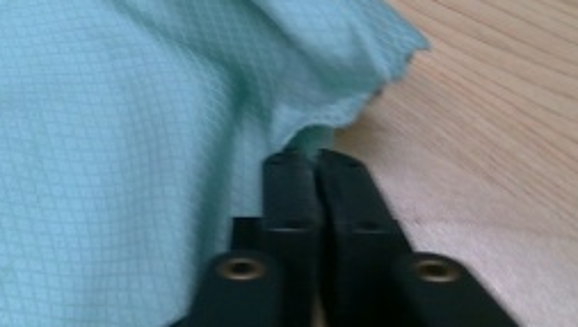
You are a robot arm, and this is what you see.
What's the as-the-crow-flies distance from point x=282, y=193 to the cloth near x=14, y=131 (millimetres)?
65
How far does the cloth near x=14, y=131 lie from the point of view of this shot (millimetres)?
108
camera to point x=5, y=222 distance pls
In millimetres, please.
96
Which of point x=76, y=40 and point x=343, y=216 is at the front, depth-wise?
point x=343, y=216
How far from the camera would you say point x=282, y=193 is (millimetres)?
85
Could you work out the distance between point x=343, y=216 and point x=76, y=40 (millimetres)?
84
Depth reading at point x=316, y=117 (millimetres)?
110
